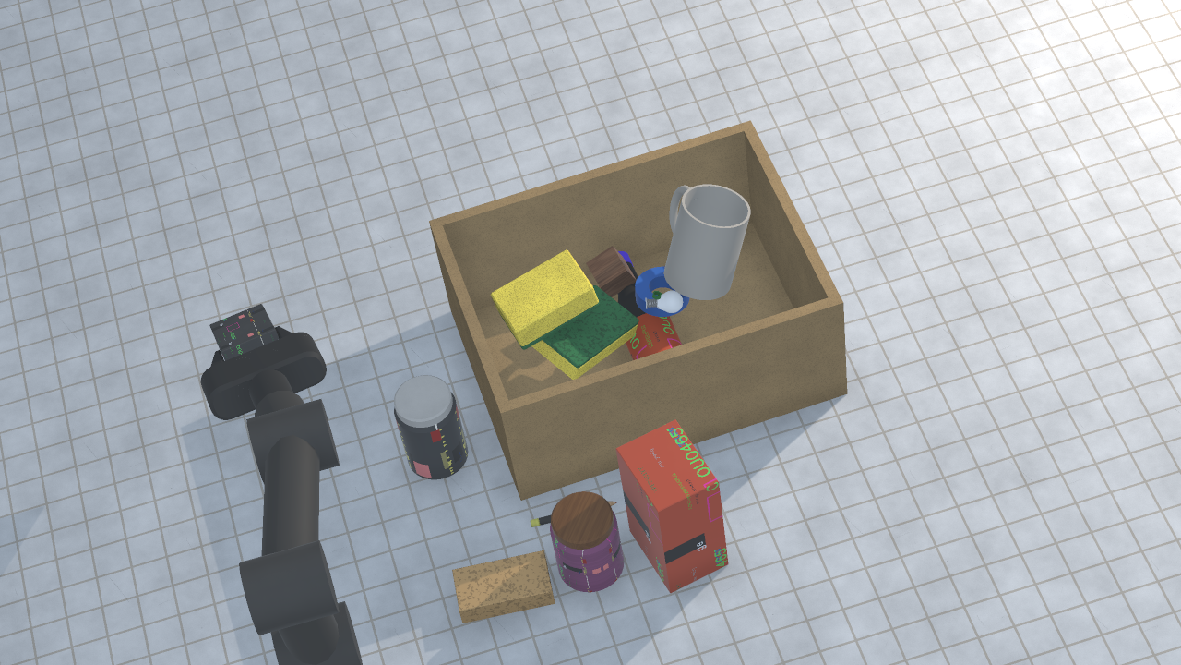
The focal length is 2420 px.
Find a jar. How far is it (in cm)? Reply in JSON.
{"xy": [430, 427], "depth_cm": 272.3}
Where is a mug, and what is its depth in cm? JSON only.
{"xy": [705, 240], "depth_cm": 274.6}
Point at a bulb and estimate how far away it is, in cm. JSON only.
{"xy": [666, 302], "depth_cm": 279.6}
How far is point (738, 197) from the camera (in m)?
2.79
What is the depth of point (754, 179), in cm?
288.8
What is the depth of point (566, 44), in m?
3.22
